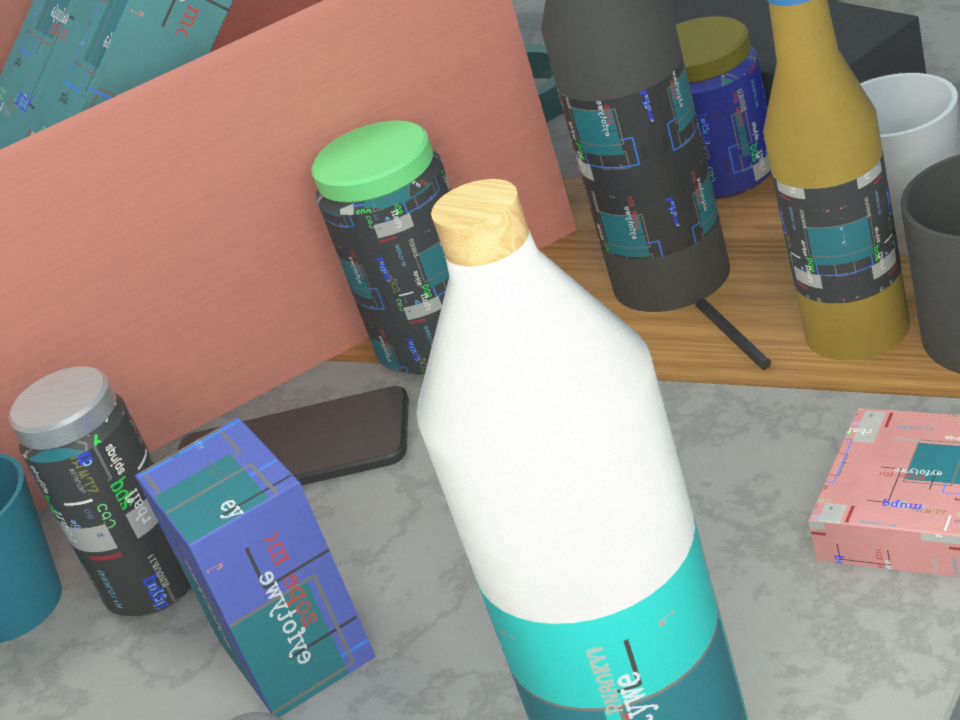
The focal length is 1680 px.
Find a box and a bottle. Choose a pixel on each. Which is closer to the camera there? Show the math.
Box: at (257, 565), depth ≈ 80.1 cm
Bottle: at (566, 483), depth ≈ 57.9 cm
Comparison: 57.9 < 80.1
Closer to the camera: bottle
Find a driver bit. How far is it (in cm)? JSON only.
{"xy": [733, 334], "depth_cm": 98.8}
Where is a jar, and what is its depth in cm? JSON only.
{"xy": [388, 234], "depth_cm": 99.1}
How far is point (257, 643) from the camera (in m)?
0.818
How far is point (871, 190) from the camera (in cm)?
89.2
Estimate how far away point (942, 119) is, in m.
0.960
